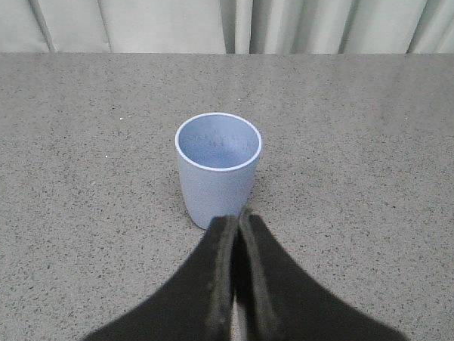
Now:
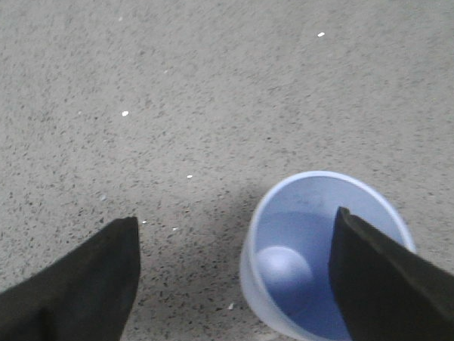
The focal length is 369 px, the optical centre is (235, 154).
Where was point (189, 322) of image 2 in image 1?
[157, 239]
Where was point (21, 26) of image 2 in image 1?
[31, 104]
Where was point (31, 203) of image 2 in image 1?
[46, 191]
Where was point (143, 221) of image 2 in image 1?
[121, 192]
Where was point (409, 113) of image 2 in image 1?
[290, 120]
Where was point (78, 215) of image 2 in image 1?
[78, 193]
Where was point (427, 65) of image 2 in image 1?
[299, 95]
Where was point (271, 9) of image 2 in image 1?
[195, 78]
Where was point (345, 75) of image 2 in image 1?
[247, 105]
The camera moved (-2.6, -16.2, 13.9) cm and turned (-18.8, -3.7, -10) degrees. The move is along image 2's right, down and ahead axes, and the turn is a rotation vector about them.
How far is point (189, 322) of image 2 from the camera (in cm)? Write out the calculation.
In image 1: (157, 239)
Lens distortion: small
Without the rotation = (157, 239) rotated by (18.8, 3.7, 10) degrees = (180, 104)
Shift in y = 104 - 322 = -218 px
Pixels from centre = 104 - 154 = -50 px
Depth = (focal length × move down - pixels from centre × move ahead) / shift = (369 × (-16.2) - (-50) × 13.9) / (-218) = (-5977.8 - (-695)) / (-218) = -5282.8 / (-218) = 24.2 cm
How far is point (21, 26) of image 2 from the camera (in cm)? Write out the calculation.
In image 1: (31, 104)
Lens distortion: small
Without the rotation = (31, 104) rotated by (18.8, 3.7, 10) degrees = (62, -63)
Shift in y = -63 - 26 = -89 px
Pixels from centre = -63 - 154 = -217 px
Depth = (focal length × move down - pixels from centre × move ahead) / shift = (369 × (-16.2) - (-217) × 13.9) / (-89) = (-5977.8 - (-3016.3)) / (-89) = -2961.5 / (-89) = 33.3 cm
